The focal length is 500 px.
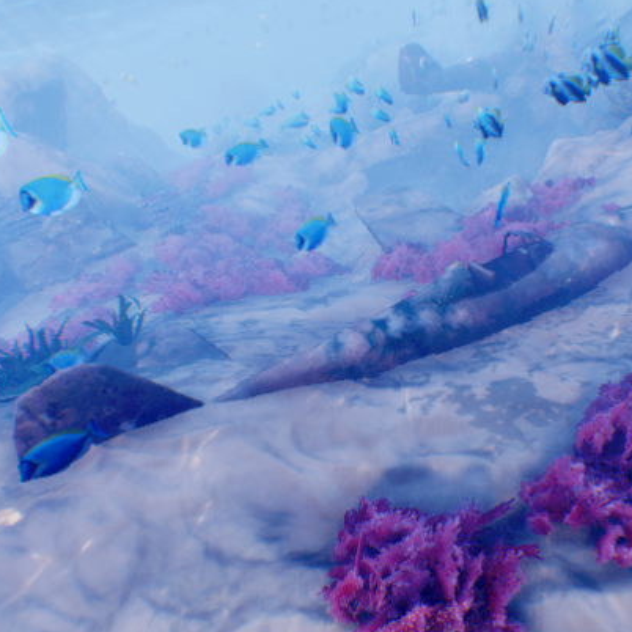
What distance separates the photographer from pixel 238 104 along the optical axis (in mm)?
42721

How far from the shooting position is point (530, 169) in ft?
62.0

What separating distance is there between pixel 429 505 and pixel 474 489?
17.8 inches

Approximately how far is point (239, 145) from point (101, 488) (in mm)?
5123

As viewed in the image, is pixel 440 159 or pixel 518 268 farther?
pixel 440 159

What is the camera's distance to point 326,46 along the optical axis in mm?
57504

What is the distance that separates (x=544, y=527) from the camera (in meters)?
4.05

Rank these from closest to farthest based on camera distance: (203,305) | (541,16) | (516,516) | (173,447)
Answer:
(516,516)
(173,447)
(203,305)
(541,16)

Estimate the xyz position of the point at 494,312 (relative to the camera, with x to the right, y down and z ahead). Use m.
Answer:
(2.65, -0.05, 7.14)

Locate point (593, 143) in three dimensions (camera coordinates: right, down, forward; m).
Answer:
(6.61, -4.08, 11.32)

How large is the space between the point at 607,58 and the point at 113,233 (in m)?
14.0

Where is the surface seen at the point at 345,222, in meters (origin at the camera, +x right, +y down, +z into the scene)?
(1.23, -3.60, 19.49)

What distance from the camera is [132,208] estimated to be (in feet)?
60.1

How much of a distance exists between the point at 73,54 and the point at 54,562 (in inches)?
2074

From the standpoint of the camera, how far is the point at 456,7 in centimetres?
4904

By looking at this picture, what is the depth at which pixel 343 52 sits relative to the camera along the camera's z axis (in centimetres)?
5712

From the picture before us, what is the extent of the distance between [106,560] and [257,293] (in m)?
7.37

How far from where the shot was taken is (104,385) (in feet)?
18.9

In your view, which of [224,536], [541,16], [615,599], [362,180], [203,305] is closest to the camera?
[615,599]

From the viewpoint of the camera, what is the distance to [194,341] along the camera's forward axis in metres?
8.11

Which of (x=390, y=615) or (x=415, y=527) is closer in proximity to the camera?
(x=390, y=615)

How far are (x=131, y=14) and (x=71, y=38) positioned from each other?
4915 mm

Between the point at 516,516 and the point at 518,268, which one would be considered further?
the point at 518,268
